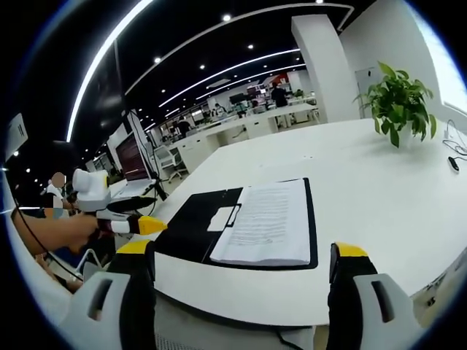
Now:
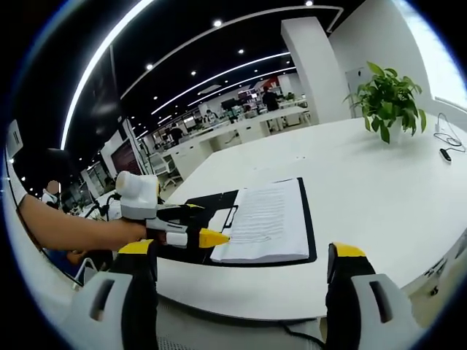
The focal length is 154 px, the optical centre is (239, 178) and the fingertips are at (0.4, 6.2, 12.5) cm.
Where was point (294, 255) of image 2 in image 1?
[295, 261]
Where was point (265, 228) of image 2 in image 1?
[267, 230]
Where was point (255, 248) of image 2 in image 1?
[255, 250]
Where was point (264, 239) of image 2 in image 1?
[265, 242]
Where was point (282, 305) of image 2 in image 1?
[280, 311]
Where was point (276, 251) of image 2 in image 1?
[277, 255]
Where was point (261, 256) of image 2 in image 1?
[261, 259]
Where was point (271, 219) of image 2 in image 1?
[273, 220]
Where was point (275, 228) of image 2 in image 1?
[277, 231]
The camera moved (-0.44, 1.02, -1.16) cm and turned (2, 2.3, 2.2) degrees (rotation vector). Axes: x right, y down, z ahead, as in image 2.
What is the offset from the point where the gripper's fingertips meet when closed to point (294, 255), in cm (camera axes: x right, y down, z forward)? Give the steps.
Same point in image 1: (295, 261)
Lens distortion: significant, but it mostly cancels in the depth
With the camera's turn undone = (295, 261) rotated by (-2, -2.3, -2.2) degrees = (292, 265)
Parallax in y = 265 − 255 = 10 px
Pixels from centre = 265 − 178 = 87 px
Depth = (focal length × move down − pixels from centre × move ahead) / parallax = (154 × 1.02 − 87 × (-1.16)) / 10 = (157.08 − (-100.92)) / 10 = 258 / 10 = 25.8 cm
Right of the camera ≈ 10.6 cm
Down from the camera ≈ 14.9 cm
Offset = (right, down, depth) − fingertips = (10.6, 14.9, 25.8) − (0.4, 6.2, 12.5) = (10.2, 8.7, 13.3) cm
If I closed now, would that point be between the fingertips? no
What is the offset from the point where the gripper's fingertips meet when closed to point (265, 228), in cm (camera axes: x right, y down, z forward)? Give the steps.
Same point in image 1: (267, 230)
Lens distortion: small
With the camera's turn undone = (267, 230) rotated by (-2, -2.3, -2.2) degrees = (263, 235)
Parallax in y = 235 − 228 = 7 px, too small to triangulate
Estimated depth ≈ 34.7 cm
Right of the camera ≈ 6.1 cm
Down from the camera ≈ 11.7 cm
Offset = (right, down, depth) − fingertips = (6.1, 11.7, 34.7) − (0.4, 6.2, 12.5) = (5.7, 5.5, 22.2) cm
If I closed now, would that point be between the fingertips? no
